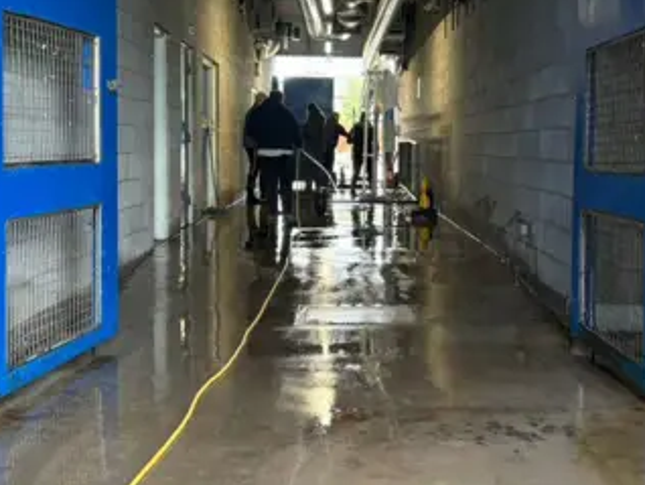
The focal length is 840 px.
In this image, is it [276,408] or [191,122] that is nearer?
[276,408]

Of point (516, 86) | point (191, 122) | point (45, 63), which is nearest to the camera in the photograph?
point (45, 63)

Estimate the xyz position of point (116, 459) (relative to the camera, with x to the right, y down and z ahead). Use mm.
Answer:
(-710, 754, 3069)

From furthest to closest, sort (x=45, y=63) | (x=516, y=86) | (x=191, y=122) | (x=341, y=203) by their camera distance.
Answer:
(x=341, y=203)
(x=191, y=122)
(x=516, y=86)
(x=45, y=63)

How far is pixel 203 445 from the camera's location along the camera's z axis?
10.4 ft

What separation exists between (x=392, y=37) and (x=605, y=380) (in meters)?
14.9

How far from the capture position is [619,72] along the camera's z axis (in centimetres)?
394

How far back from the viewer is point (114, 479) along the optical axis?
2893 mm

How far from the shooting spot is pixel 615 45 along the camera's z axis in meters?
3.93

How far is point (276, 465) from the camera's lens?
2.98 metres

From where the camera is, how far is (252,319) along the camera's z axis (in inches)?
207

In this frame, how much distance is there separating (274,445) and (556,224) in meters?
3.18

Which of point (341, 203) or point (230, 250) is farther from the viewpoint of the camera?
point (341, 203)

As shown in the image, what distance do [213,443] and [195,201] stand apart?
25.2ft

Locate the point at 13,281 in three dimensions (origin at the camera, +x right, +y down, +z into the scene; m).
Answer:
(-1.30, 0.16, 3.73)

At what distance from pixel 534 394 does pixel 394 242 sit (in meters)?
5.31

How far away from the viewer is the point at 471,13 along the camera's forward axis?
30.8ft

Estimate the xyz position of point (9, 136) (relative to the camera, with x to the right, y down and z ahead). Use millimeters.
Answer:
(-1287, -441, 3615)

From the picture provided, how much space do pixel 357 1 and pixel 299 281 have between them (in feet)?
32.0

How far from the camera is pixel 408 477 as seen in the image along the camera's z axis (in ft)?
9.37

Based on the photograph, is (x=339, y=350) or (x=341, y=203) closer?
(x=339, y=350)

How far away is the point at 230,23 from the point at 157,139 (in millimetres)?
4956

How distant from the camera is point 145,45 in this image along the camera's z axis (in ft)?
24.7
